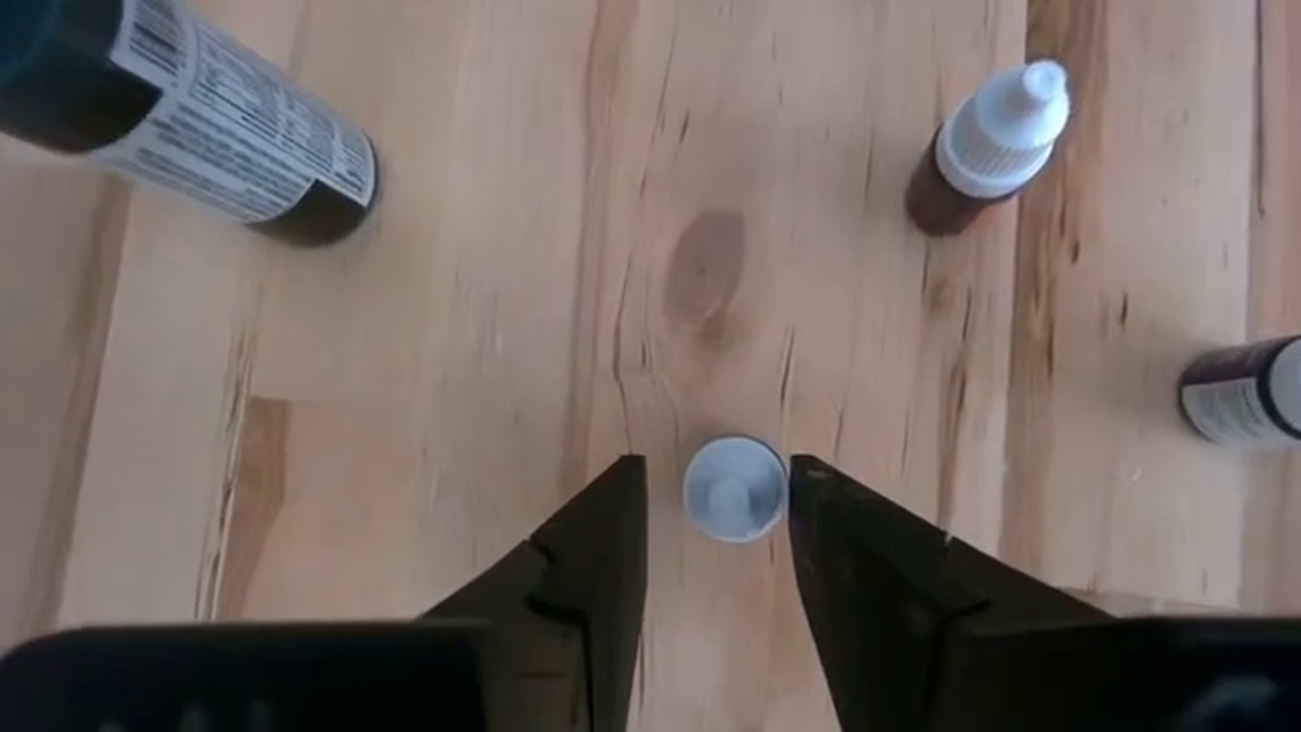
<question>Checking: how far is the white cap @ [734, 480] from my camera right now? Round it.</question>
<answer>10 cm, roughly.</answer>
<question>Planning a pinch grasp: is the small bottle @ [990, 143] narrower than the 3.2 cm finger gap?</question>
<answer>yep</answer>
